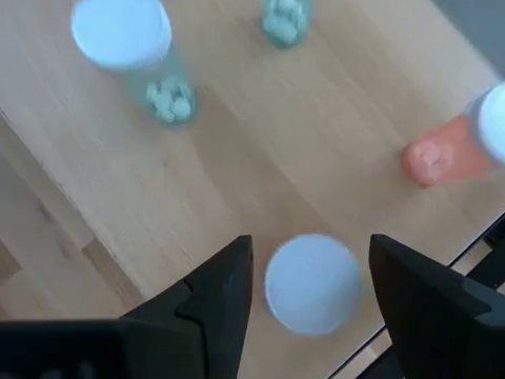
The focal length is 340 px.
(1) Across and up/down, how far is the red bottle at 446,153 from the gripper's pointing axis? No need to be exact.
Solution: 5 cm right, then 2 cm up.
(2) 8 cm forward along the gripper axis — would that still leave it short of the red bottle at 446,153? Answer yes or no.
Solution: No.
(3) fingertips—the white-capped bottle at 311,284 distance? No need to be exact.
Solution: 2 cm.
